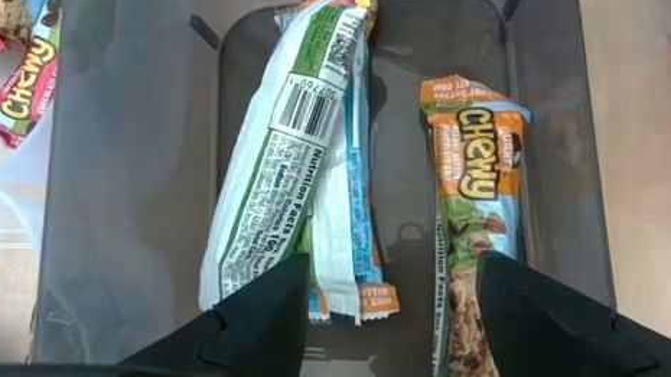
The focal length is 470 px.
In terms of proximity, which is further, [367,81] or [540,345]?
[367,81]

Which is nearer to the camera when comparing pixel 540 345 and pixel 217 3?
pixel 540 345

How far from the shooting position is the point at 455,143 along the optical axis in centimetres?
16.4

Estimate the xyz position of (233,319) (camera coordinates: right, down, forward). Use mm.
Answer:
(-16, 20, 71)

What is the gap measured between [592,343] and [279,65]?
0.13m

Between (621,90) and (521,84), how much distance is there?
4.2cm

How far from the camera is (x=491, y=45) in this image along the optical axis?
18.6 cm

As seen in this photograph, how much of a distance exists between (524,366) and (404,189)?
106mm

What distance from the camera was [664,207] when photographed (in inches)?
6.73

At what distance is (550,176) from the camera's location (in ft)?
0.51

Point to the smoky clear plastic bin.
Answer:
(541, 143)

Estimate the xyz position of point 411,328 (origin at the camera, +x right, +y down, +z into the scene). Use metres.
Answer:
(0.028, 0.052, 0.172)

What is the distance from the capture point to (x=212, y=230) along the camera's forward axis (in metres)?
0.16

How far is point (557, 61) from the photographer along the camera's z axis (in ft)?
0.47

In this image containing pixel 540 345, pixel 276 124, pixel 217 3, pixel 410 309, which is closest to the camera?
pixel 540 345

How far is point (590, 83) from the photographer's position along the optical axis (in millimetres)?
184

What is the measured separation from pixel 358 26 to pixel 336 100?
27 millimetres

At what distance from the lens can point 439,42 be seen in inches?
7.42
